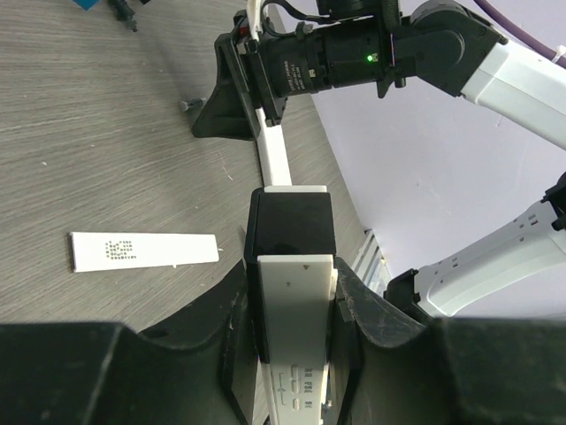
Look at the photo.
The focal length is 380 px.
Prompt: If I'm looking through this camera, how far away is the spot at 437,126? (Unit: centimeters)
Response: 72.6 centimeters

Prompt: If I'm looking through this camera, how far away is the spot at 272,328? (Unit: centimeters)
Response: 11.9 centimeters

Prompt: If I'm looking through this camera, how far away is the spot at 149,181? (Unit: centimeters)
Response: 35.2 centimeters

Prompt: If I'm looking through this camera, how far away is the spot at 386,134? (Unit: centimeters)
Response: 76.4 centimeters

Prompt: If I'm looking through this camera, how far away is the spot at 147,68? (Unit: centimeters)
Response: 39.2 centimeters

